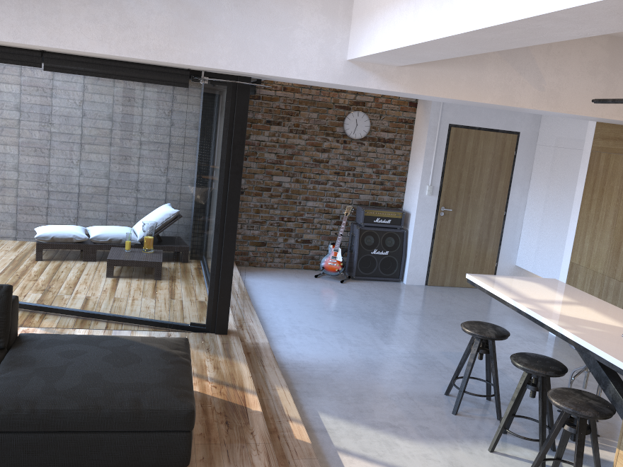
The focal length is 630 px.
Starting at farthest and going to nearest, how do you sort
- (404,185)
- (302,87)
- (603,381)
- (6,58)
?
(404,185)
(302,87)
(6,58)
(603,381)

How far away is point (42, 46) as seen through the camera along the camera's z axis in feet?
12.9

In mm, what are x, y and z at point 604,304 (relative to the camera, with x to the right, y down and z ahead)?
(2133, 518, 4588)

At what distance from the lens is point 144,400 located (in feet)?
10.0

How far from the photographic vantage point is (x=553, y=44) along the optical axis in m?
4.68

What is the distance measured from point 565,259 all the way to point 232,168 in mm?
3859

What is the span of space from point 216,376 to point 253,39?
2.29m

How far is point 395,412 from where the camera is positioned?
4505 mm

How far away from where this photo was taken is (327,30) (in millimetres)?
4290

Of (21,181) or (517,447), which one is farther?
(21,181)

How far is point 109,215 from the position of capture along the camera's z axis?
5016 millimetres

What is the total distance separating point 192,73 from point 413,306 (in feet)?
12.8

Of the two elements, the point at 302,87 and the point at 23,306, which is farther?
the point at 302,87

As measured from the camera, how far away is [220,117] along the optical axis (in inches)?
190

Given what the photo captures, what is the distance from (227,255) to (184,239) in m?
0.38

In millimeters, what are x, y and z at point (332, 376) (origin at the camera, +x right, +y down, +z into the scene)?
(167, 1140, 5026)

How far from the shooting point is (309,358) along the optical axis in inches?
210

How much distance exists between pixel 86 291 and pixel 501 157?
5.48 meters

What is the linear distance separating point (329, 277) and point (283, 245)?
739 millimetres

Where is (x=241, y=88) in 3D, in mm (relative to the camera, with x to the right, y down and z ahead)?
(-532, -1098, 4728)

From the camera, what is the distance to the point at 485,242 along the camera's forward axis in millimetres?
8380

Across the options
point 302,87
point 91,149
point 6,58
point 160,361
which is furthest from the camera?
point 302,87

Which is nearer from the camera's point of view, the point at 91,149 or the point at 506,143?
the point at 91,149
